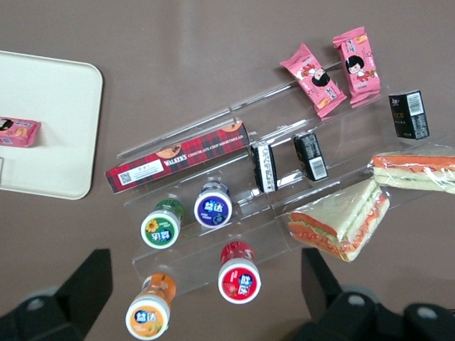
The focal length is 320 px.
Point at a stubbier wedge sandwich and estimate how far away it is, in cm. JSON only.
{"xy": [340, 222], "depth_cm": 39.6}
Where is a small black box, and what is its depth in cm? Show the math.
Position in the image: (409, 114)
Edge pixels: (404, 94), (413, 139)
Size in pixels = √((413 - 404)² + (139 - 94)²) = 46 px
Actual size ≈ 7.2 cm
Distance from the camera = focal length · actual size / size in pixels = 320 · 7.2 / 46 = 50.1 cm
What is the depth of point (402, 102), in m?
0.496
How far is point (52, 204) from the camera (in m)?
0.637
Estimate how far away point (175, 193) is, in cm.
60.9
